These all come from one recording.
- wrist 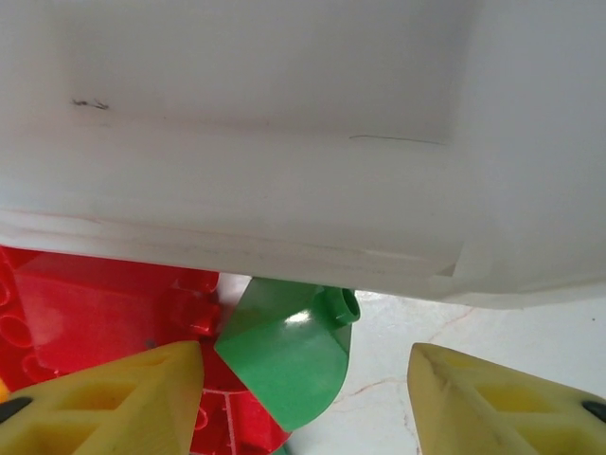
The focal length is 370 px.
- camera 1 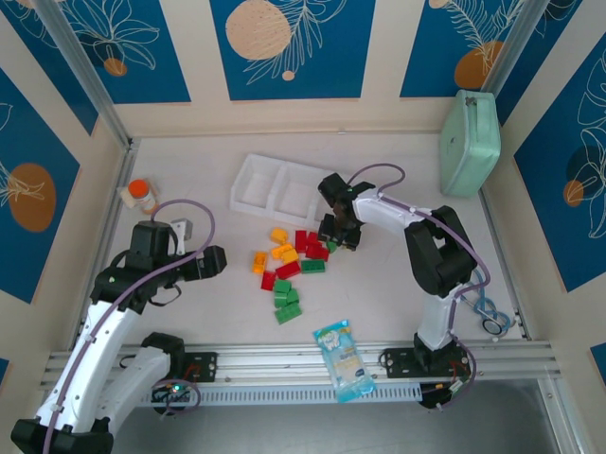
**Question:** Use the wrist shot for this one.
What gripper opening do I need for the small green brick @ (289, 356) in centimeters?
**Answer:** Somewhere near 3.2 cm.

